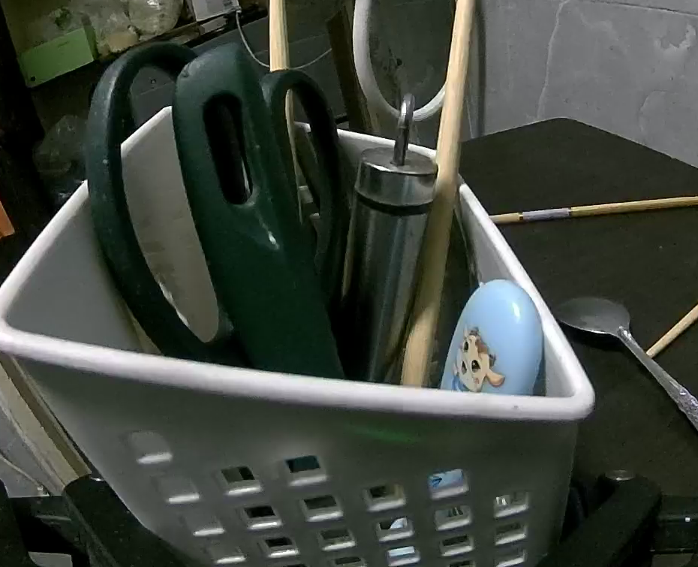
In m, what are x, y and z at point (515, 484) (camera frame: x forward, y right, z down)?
(0.081, 0.026, 0.031)

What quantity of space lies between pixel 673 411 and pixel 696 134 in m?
0.328

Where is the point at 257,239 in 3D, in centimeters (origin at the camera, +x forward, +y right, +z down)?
(9.8, -1.6, -0.8)

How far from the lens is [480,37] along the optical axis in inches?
28.79

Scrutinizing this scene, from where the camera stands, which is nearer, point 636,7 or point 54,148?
point 636,7

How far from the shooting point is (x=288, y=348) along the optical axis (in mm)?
106

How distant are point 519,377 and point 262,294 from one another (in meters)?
0.048

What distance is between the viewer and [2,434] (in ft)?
2.723

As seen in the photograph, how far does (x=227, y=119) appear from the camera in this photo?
9.5cm

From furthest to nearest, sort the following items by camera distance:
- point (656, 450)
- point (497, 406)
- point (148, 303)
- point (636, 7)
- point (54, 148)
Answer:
point (54, 148) > point (636, 7) > point (656, 450) > point (148, 303) > point (497, 406)

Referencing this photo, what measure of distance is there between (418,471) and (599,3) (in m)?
0.572

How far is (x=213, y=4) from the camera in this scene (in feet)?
5.671

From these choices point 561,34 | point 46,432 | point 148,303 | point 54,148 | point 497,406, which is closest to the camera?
point 497,406

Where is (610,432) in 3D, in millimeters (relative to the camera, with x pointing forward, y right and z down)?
(237, 122, 69)

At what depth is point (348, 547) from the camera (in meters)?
0.090

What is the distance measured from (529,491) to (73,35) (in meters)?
1.988

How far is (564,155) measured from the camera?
1.701 ft

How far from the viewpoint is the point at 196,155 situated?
0.311 ft

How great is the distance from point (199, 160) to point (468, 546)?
0.275ft

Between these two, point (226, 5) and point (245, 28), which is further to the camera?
point (226, 5)

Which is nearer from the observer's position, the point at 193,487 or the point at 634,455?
the point at 193,487

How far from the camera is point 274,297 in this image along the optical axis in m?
0.102

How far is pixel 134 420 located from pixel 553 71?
667 millimetres
